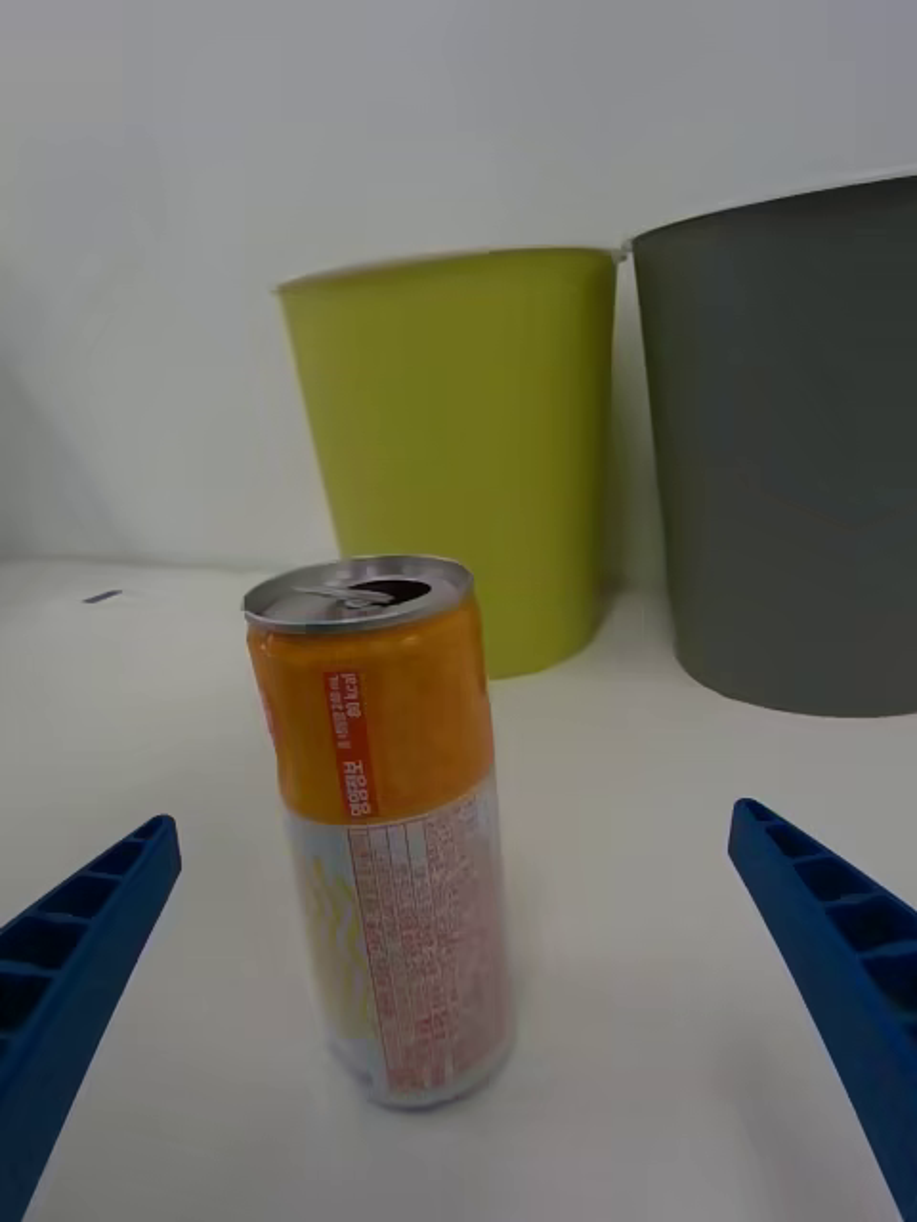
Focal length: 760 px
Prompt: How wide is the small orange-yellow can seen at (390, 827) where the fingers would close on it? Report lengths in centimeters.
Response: 4.8 cm

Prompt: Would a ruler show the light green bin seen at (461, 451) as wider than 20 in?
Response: no

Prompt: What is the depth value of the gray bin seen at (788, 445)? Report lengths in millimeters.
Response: 321 mm

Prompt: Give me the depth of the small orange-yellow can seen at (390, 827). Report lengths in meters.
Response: 0.159 m

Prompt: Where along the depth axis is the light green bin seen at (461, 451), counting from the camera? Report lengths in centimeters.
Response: 39.1 cm

